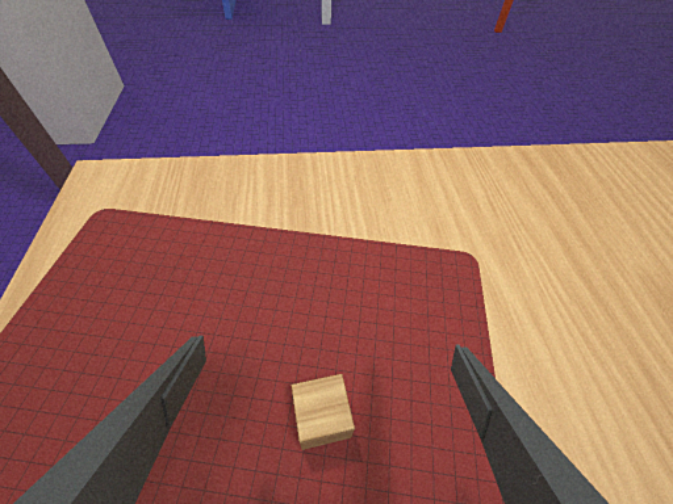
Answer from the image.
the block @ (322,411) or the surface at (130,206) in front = The block @ (322,411)
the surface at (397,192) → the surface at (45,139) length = 54.4 inches
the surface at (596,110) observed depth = 80.3 inches
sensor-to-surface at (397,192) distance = 14.4 inches
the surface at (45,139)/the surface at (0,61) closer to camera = The surface at (45,139)
